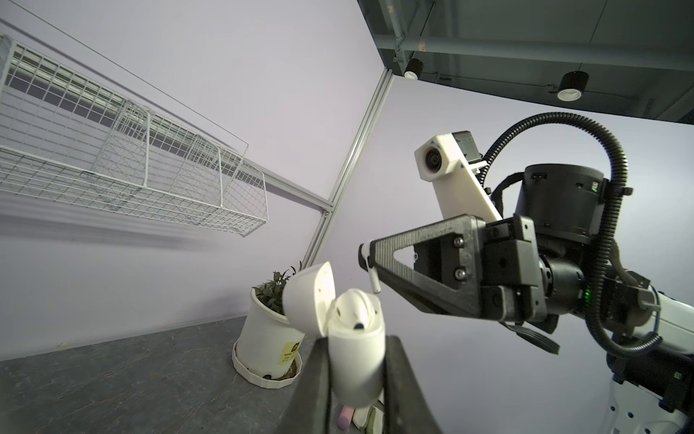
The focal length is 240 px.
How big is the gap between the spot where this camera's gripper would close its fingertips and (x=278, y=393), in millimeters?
525

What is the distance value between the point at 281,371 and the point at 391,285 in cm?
50.1

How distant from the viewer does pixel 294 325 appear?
92 millimetres

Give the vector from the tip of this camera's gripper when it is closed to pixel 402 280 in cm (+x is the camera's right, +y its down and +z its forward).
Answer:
(3.1, -1.4, 4.9)

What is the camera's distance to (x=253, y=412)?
1.438 ft

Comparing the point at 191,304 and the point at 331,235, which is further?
the point at 331,235

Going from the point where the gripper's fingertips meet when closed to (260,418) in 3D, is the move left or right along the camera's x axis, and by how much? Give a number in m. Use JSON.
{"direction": "left", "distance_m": 0.161}

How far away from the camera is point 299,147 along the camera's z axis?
2.332 ft

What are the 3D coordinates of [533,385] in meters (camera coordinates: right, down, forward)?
(0.471, 0.413, 0.624)

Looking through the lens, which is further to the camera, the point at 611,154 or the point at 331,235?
the point at 331,235

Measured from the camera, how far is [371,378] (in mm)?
79

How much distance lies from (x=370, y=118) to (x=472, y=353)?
0.81 metres

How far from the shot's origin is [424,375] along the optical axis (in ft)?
2.37

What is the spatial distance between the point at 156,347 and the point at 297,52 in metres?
0.67

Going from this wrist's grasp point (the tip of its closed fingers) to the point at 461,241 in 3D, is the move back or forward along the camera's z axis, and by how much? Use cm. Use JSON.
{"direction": "forward", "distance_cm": 5.6}

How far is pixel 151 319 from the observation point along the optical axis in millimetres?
529

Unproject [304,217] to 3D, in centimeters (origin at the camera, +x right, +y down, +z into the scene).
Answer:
(-16.0, 1.2, 86.1)

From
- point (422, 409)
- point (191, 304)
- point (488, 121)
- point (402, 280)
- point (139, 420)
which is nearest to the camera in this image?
point (422, 409)

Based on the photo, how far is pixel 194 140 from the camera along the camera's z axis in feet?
1.47

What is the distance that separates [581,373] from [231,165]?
94.7 cm

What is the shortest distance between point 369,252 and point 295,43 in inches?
24.03

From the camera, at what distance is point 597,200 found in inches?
6.98

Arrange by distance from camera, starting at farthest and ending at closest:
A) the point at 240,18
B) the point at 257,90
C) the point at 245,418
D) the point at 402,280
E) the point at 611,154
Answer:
1. the point at 257,90
2. the point at 240,18
3. the point at 245,418
4. the point at 611,154
5. the point at 402,280

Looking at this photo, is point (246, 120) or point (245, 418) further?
point (246, 120)

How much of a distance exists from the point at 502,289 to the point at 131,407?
0.52 m

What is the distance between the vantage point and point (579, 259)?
0.599 ft

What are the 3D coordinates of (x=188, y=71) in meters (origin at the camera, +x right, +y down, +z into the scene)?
(-0.280, -0.231, 0.419)
